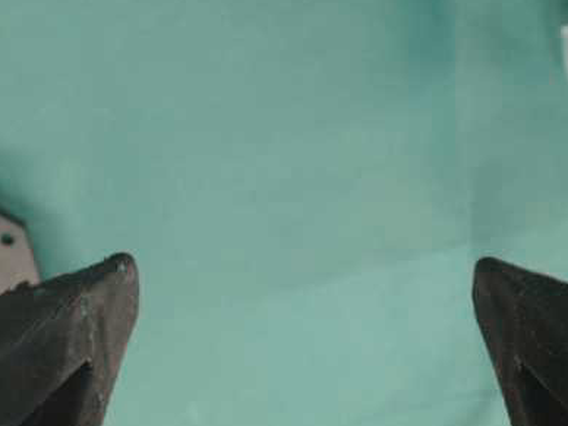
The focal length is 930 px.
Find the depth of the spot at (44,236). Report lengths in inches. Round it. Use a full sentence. In this image, the depth of the spot at (44,236) is roughly 15 inches.
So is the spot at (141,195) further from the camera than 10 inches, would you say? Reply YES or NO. YES
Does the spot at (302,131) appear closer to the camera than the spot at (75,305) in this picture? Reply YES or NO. NO
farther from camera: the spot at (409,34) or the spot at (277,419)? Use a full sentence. Checking the spot at (409,34) against the spot at (277,419), the farther from the camera turns out to be the spot at (277,419).
